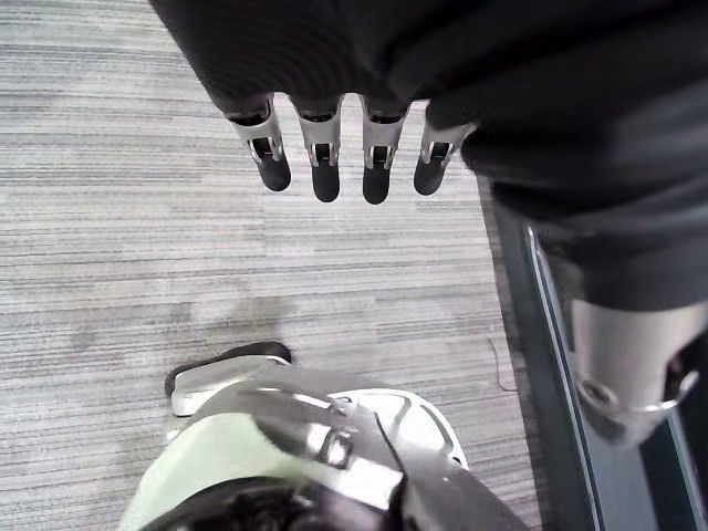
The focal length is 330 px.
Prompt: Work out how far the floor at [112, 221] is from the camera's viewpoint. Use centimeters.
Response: 55.5 cm.

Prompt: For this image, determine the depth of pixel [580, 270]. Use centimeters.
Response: 7.4 cm.

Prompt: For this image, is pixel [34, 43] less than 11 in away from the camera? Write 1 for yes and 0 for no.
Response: 0

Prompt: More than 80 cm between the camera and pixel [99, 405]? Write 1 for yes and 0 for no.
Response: 0

